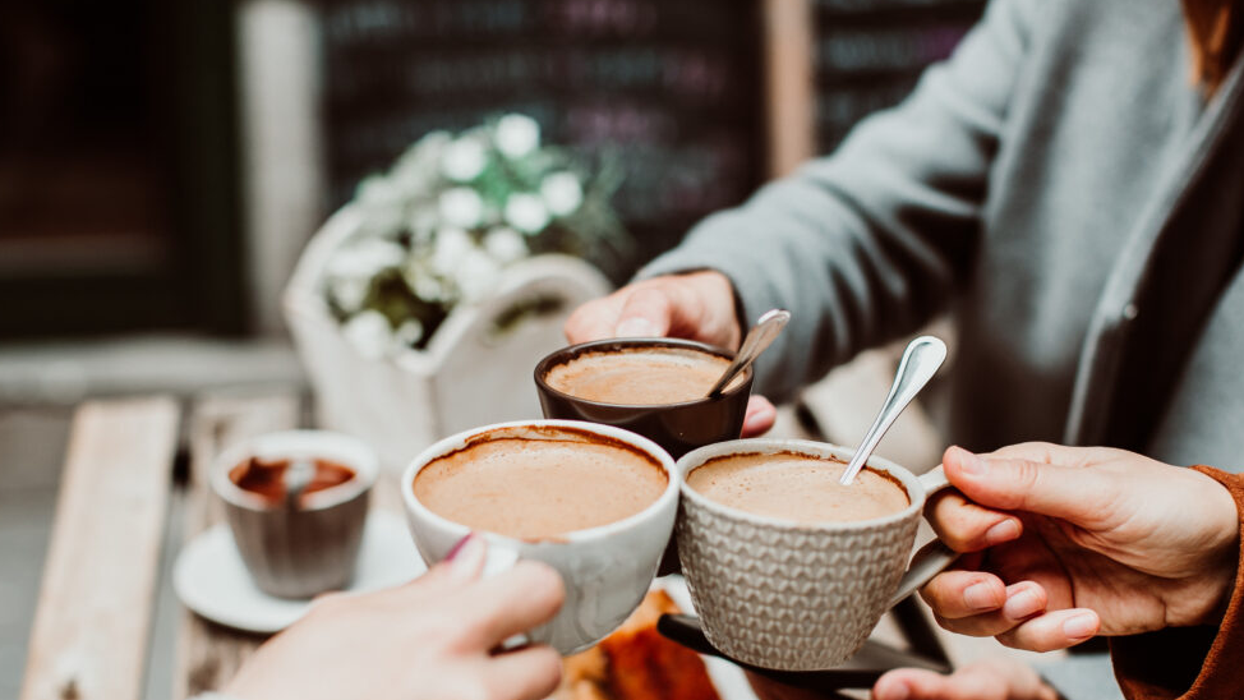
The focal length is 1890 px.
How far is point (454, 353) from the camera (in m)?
1.12
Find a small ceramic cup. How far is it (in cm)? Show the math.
Position in the image: (800, 566)
Edges: (686, 572), (954, 555)
Span in the image = √((954 − 686)² + (572 − 555)²) = 269 px
Real span ≈ 10.8 cm
Distance = focal length × real span ÷ span in the image = 1890 × 10.8 ÷ 269 = 75.9 cm
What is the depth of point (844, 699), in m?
0.91
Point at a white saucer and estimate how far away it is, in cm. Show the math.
Position in the image: (265, 611)
Edges: (175, 590), (417, 555)
Span in the image = √((417 − 175)² + (590 − 555)²) = 245 px
Real span ≈ 13.9 cm
Distance = focal length × real span ÷ span in the image = 1890 × 13.9 ÷ 245 = 107.2 cm
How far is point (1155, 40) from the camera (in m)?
1.07
